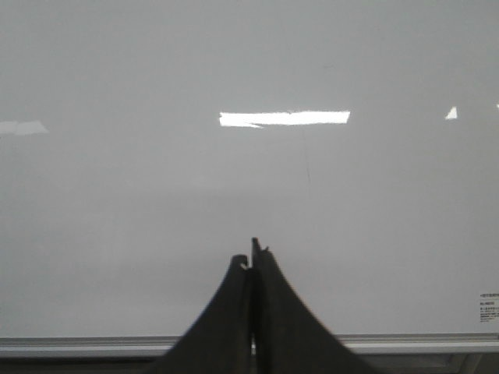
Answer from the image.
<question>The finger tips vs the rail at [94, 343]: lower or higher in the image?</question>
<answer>The finger tips are higher in the image.</answer>
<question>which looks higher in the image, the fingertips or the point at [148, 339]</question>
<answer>The fingertips are higher in the image.</answer>
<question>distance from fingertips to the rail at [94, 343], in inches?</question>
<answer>I'd put it at 12.6 inches.</answer>
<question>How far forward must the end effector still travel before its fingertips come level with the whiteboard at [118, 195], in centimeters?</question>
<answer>The whiteboard at [118, 195]: 22.7 centimeters.</answer>
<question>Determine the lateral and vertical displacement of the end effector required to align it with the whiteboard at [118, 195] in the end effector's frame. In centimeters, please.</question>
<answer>Go 12.3 centimeters left and 6.9 centimeters down.</answer>
